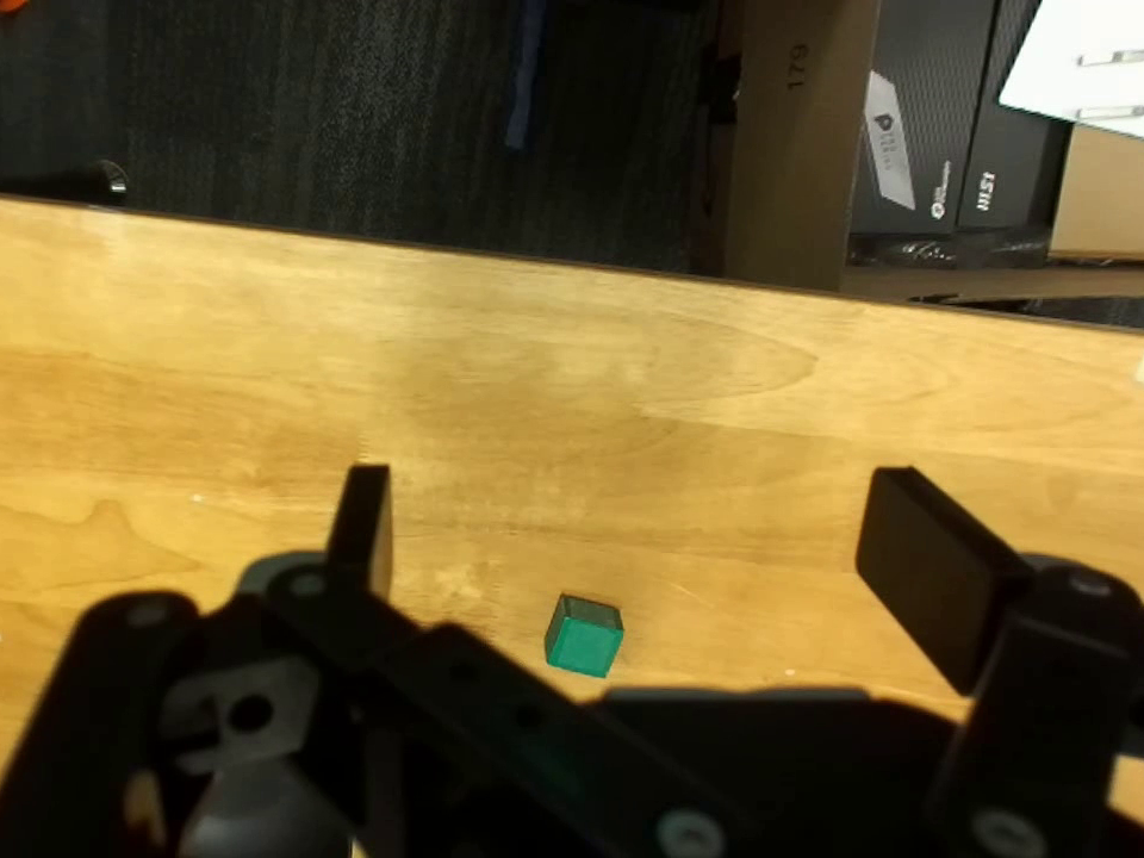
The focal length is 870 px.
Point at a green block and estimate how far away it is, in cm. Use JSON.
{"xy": [584, 633], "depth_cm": 47.7}
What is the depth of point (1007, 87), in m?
0.95
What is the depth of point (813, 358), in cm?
44.7
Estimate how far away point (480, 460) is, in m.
0.47
